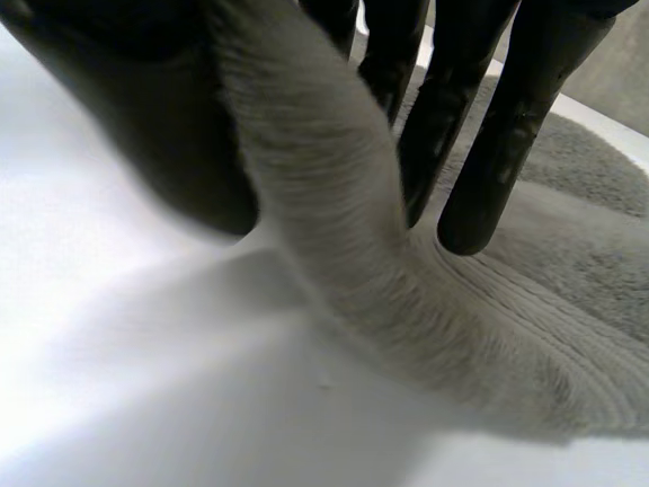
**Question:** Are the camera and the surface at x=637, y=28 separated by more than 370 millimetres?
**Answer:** yes

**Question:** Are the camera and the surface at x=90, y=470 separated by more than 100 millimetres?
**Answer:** yes

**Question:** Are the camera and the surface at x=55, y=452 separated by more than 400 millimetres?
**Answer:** no

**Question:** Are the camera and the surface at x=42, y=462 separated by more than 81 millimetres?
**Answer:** yes

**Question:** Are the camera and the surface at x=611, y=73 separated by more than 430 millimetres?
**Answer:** yes

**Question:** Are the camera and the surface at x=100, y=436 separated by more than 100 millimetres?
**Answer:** yes

